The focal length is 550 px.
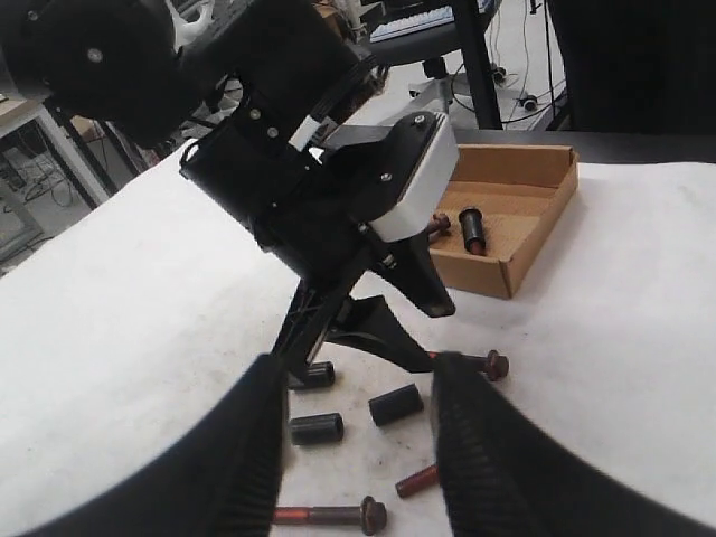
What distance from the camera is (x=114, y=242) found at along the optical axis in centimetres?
71.3

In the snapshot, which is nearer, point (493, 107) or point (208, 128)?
point (208, 128)

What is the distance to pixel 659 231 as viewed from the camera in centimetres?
42.3

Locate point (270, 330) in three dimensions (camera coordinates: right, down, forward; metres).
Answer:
(-0.079, 0.077, 0.481)

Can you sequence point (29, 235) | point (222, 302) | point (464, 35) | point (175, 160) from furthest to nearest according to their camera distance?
point (29, 235) → point (464, 35) → point (175, 160) → point (222, 302)

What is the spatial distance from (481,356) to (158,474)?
1.107 ft

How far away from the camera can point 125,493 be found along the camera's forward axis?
2.66 inches

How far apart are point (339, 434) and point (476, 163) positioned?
11.79 inches

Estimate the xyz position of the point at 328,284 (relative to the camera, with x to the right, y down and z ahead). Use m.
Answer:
(-0.017, 0.023, 0.298)

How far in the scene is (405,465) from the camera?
34.2 centimetres

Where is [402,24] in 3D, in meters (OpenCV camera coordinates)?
(0.146, -0.757, 1.901)

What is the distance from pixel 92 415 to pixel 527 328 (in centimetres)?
36.6

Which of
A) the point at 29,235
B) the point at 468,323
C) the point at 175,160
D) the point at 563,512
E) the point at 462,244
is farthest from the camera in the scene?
the point at 29,235

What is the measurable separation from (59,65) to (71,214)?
2.89 metres

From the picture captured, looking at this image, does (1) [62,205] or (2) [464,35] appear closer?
(2) [464,35]

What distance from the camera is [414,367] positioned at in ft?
1.11

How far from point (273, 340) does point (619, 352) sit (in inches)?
10.50

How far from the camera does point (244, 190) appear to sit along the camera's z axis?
0.27 m

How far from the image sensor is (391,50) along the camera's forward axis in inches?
73.23

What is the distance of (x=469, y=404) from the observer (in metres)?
0.09

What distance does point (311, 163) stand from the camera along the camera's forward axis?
0.918ft

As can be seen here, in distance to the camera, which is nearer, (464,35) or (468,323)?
(468,323)

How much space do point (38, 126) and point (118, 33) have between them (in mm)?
1807
